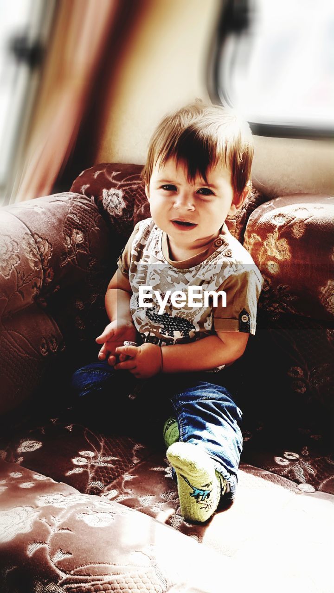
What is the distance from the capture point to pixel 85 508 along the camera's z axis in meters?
0.54

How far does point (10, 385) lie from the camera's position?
0.75 m

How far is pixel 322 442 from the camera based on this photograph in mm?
727

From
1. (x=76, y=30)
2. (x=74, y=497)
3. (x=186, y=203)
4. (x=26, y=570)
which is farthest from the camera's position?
(x=76, y=30)

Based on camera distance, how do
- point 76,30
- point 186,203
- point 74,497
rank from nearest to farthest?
point 74,497
point 186,203
point 76,30

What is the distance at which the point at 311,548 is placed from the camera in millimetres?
542

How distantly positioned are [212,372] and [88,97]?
0.53 m

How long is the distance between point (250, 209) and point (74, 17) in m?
0.45

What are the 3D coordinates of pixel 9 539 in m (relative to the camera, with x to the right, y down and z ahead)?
(-0.16, 0.25, 0.49)

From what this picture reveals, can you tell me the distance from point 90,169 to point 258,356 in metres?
0.46

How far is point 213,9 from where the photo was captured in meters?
0.73

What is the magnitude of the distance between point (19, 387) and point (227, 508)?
14.6 inches

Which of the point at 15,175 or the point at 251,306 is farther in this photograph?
the point at 15,175

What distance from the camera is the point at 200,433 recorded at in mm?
608

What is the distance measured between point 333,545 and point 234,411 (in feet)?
0.66

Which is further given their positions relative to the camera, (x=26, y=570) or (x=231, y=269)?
(x=231, y=269)

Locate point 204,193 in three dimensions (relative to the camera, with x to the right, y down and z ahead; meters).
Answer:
(0.05, -0.15, 0.69)

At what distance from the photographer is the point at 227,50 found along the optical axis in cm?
74

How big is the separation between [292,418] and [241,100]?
516 millimetres

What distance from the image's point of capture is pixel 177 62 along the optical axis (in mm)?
775

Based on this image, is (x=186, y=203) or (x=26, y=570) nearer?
(x=26, y=570)

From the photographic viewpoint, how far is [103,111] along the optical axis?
85cm

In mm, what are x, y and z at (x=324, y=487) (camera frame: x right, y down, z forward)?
(215, 262, 653)
